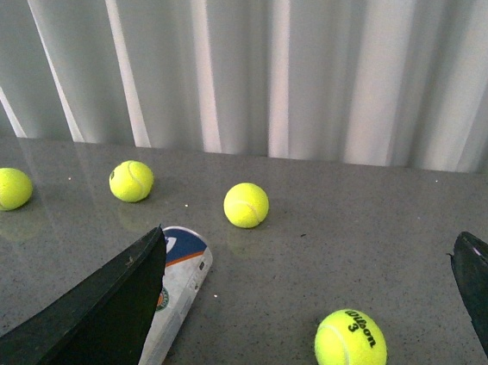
How should I move — left/right, up/down — so the gripper aims at the can at 180,289? Tell me briefly.

Jog 11.0 cm left and 22.8 cm down.

How far does the arm still need to advance before the fingertips are even with the can at 180,289? Tell me briefly.

17.0 cm from the fingertips.

